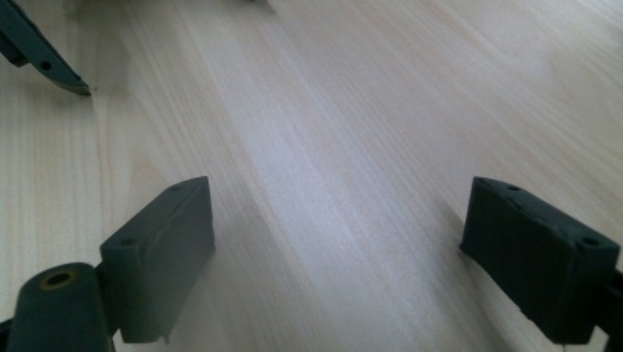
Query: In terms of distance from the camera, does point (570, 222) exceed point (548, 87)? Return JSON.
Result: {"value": false}
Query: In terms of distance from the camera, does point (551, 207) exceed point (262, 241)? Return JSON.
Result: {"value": false}
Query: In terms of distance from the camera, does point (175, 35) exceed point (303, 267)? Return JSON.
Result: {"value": true}
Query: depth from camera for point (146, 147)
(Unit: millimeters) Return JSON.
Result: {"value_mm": 121}
